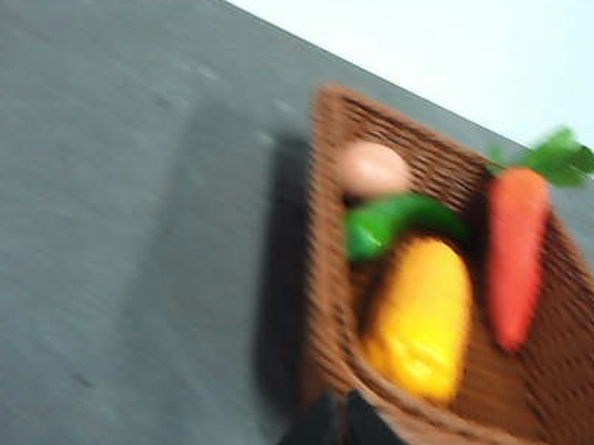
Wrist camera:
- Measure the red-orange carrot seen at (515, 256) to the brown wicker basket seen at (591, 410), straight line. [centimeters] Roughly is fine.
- 11 centimeters
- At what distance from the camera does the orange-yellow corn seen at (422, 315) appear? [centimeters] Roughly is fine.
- Estimated at 29 centimeters.
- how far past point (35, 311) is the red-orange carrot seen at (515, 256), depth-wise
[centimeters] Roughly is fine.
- Close to 15 centimeters.
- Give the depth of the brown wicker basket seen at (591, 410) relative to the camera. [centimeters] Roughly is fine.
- The camera is 33 centimeters from the brown wicker basket seen at (591, 410).
